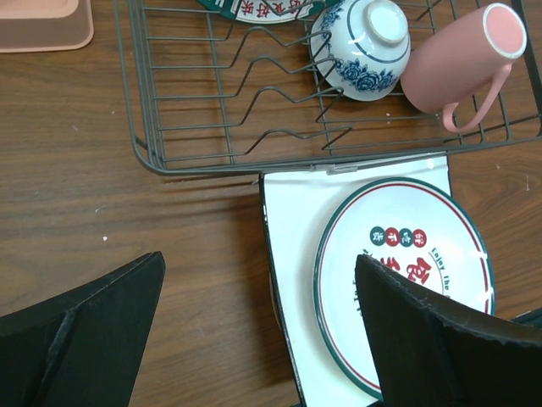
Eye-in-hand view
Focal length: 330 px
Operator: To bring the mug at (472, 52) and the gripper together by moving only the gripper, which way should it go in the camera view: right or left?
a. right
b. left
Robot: a. right
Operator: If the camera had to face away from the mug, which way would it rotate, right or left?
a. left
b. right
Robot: a. left
